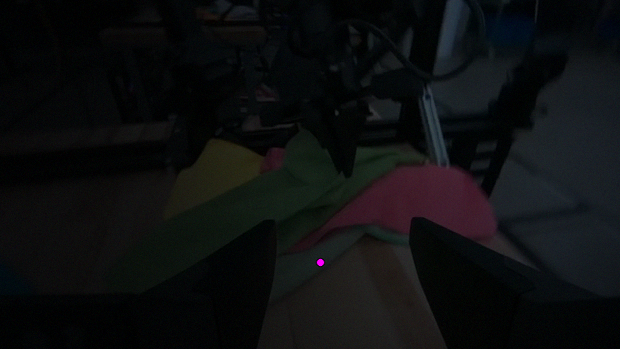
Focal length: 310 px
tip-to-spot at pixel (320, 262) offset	Left 0.3 cm, down 14.4 cm, forward 18.8 cm
